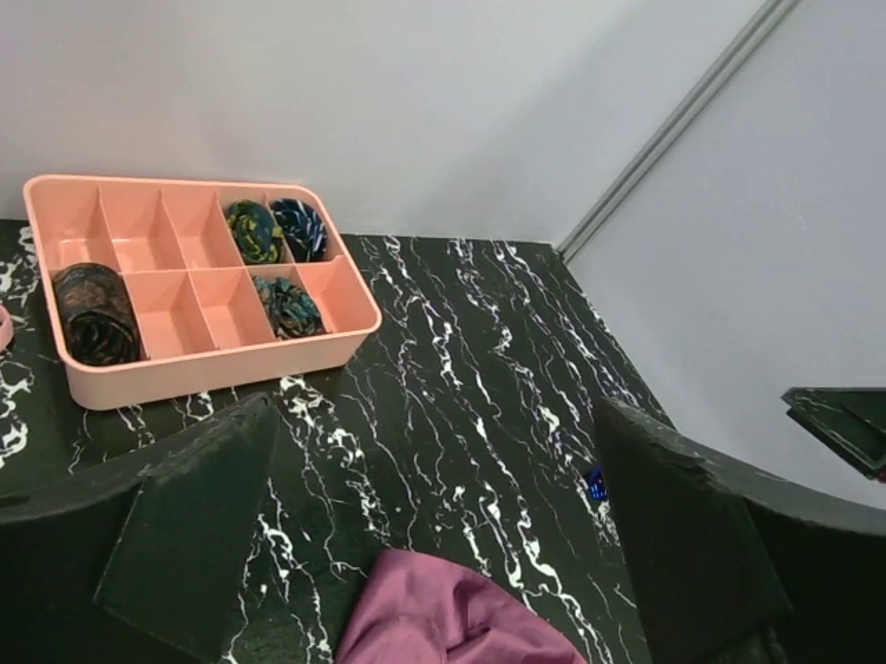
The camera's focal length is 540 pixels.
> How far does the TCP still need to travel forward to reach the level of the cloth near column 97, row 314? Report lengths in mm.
~223 mm.
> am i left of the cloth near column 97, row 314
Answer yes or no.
No.
